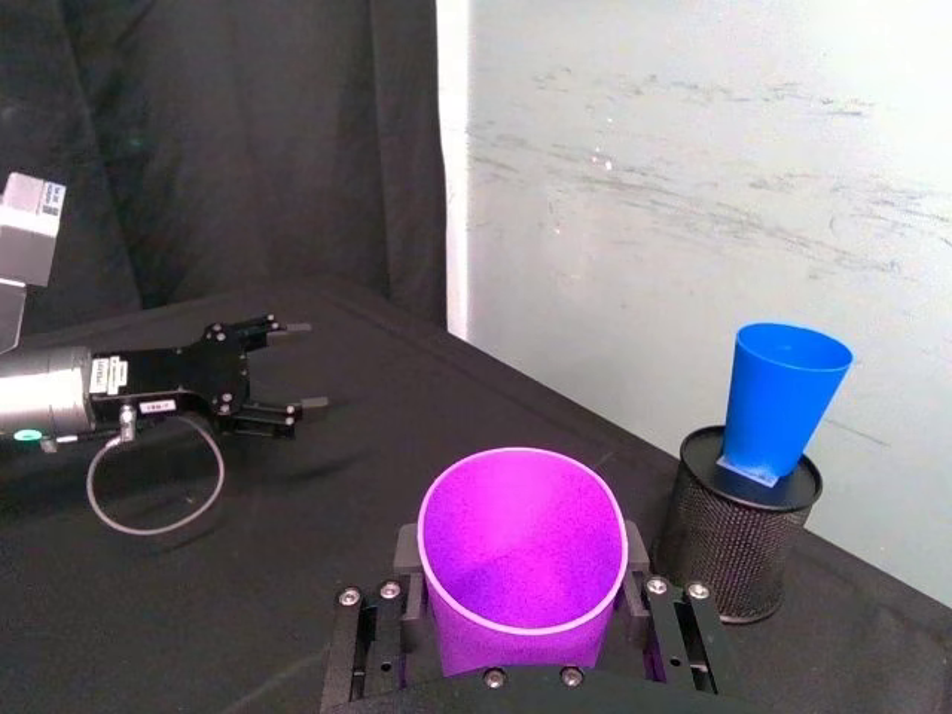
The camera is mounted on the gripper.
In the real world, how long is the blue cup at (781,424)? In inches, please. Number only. 3.9
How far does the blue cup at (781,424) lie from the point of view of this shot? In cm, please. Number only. 33.9
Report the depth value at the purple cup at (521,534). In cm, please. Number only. 17.2
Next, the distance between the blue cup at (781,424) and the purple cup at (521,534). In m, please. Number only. 0.235
